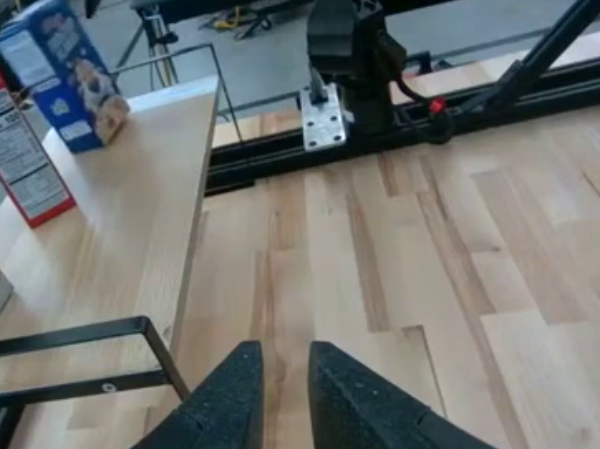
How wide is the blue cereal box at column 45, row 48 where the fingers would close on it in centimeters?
Maybe 6.9 centimeters.

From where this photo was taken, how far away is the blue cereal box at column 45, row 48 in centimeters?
Estimated at 44.7 centimeters.

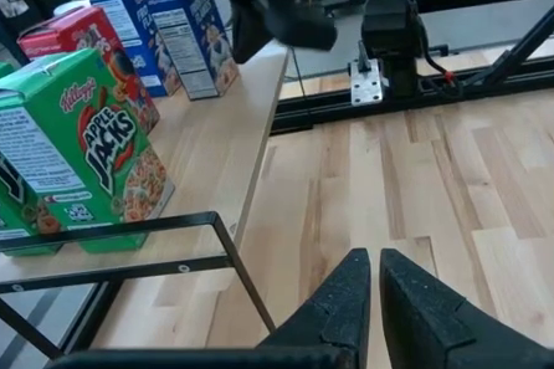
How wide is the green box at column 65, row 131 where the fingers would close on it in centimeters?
Maybe 8.2 centimeters.

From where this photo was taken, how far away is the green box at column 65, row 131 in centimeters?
Estimated at 23.1 centimeters.

